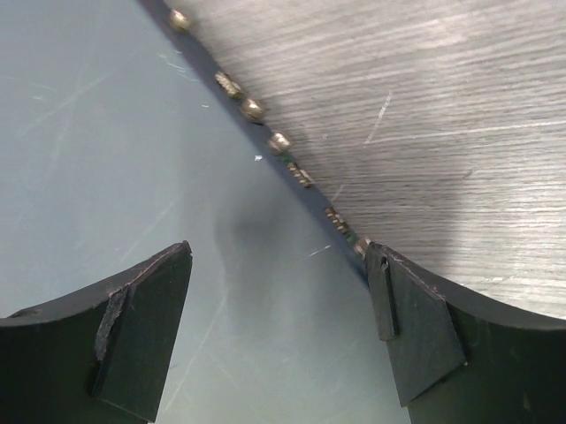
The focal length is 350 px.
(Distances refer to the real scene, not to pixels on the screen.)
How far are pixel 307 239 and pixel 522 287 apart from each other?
105 mm

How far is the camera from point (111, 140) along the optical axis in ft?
0.63

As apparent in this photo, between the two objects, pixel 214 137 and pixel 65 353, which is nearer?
pixel 65 353

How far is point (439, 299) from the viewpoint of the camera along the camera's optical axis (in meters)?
0.08

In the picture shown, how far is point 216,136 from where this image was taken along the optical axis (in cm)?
16.5

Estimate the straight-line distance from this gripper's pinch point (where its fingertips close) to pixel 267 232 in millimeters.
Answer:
15

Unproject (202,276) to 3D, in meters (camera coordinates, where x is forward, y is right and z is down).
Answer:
(0.180, -0.043, 0.034)

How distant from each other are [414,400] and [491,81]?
0.14 metres

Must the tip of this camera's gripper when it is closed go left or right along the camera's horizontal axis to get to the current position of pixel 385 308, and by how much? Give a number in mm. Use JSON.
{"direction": "right", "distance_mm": 39}

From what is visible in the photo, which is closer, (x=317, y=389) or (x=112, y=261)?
(x=317, y=389)

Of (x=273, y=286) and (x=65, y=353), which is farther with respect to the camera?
(x=273, y=286)

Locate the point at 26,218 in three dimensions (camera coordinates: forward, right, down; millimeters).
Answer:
(234, -176, 5)

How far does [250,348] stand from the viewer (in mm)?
174

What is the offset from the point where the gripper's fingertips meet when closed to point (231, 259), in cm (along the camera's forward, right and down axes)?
(2.2, -2.3, 0.6)

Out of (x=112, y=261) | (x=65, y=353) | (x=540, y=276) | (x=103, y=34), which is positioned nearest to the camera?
(x=65, y=353)

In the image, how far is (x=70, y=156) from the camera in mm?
208

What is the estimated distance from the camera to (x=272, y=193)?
6.20 inches

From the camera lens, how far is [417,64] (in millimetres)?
167

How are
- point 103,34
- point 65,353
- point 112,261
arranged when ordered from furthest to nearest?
point 112,261 → point 103,34 → point 65,353

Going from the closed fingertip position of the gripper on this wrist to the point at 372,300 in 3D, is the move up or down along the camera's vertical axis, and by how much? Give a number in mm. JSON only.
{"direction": "down", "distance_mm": 18}

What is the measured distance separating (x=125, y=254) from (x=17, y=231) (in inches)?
4.10

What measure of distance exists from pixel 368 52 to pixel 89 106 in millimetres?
156

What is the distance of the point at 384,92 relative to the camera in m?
0.17

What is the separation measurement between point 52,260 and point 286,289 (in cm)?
17.0

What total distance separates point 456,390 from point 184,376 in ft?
0.53

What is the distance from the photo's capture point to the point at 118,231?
7.88 inches

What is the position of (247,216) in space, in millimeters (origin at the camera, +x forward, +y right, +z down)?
(164, -18, 2)
